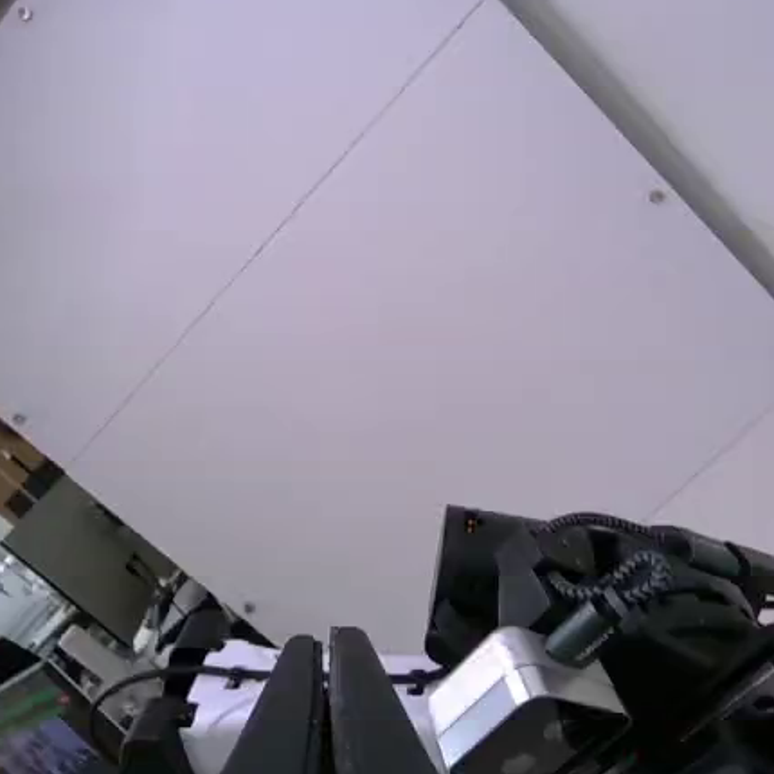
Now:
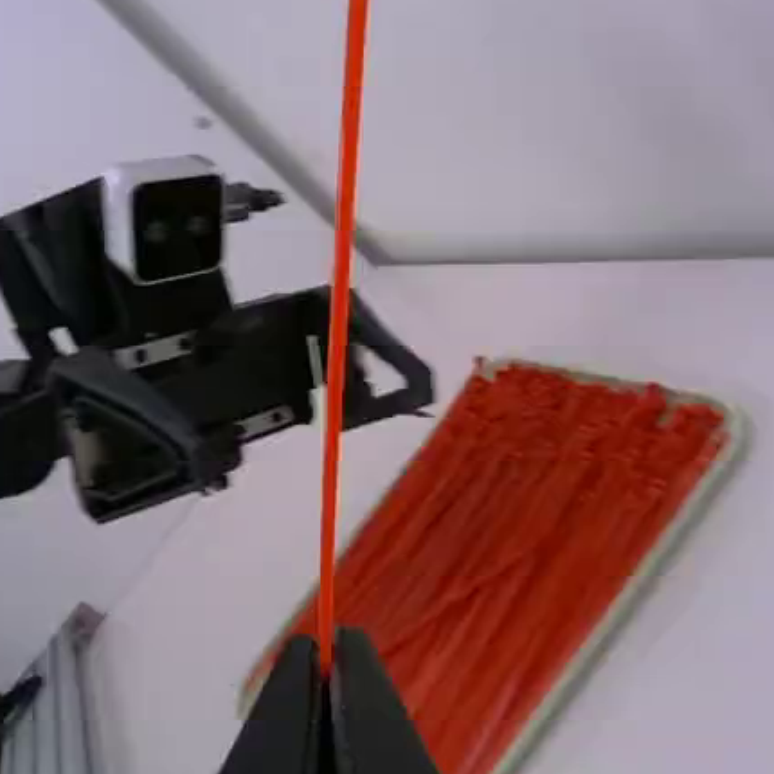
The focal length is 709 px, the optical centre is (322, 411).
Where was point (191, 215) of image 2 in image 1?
moved
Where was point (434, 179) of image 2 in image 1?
out of view
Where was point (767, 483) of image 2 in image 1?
out of view
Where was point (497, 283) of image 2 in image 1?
out of view
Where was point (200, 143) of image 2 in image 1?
[650, 218]
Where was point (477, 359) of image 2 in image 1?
out of view
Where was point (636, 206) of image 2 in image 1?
out of view
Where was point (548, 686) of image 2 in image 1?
out of view
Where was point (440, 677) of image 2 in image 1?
out of view
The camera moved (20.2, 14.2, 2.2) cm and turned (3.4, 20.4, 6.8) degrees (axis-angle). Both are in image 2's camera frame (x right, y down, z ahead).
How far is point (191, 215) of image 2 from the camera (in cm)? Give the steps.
Same point in image 1: it moved, so can't triangulate
Estimated depth ~ 28.0 cm
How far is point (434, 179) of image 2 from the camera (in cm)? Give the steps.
Same point in image 1: out of view, so can't triangulate
Estimated depth ~ 74.0 cm
